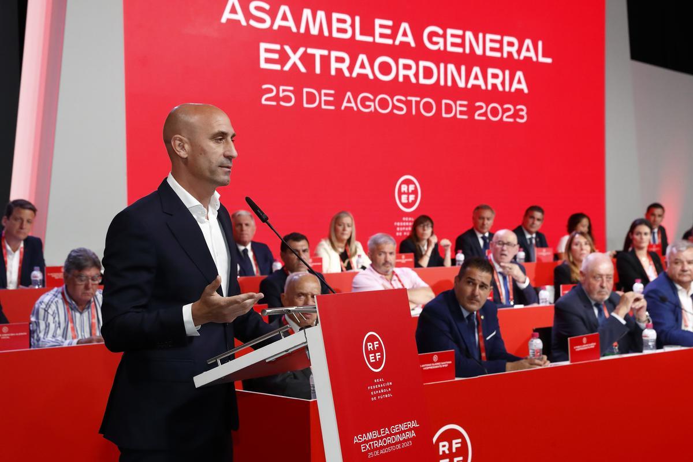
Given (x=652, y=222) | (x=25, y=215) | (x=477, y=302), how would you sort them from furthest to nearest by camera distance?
(x=652, y=222) > (x=25, y=215) > (x=477, y=302)

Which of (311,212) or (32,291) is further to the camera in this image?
(311,212)

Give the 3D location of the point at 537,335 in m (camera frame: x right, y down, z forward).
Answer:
(0.99, 0.54, 3.85)

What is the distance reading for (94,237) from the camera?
658 cm

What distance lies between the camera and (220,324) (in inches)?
72.2

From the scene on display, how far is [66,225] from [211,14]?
7.86 feet

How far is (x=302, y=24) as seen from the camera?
7.57 meters

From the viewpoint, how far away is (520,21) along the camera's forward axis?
8.98 metres

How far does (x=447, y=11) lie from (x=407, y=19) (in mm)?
577

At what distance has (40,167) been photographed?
265 inches

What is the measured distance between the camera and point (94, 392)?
9.71 ft

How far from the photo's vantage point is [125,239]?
5.57ft

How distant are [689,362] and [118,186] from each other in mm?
5062

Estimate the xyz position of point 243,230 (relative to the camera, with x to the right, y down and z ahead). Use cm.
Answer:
(-90, -1, 649)

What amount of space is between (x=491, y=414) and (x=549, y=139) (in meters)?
7.29

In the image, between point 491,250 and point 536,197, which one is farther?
point 536,197

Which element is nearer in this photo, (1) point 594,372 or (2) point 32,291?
(1) point 594,372

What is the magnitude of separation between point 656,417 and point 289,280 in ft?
5.62

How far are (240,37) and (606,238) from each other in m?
5.46

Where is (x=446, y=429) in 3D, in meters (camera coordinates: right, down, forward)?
(0.32, 0.63, 2.37)

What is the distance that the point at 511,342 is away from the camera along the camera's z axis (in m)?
4.38

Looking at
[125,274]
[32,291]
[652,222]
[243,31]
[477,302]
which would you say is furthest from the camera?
[652,222]

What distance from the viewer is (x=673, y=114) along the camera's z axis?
36.5ft
